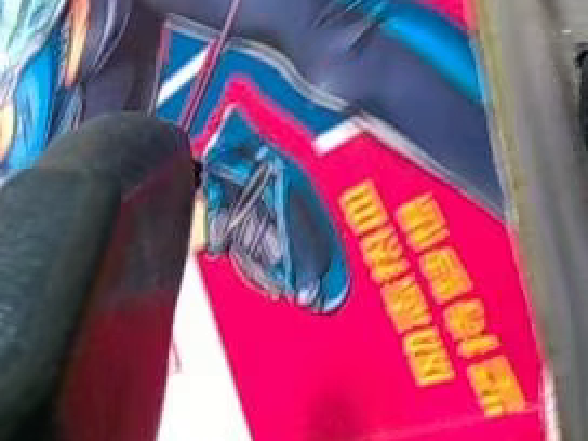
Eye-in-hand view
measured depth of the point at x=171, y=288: 0.090 m
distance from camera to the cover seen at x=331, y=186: 0.122 m
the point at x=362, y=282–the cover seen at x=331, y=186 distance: 0.015 m
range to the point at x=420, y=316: 0.106 m
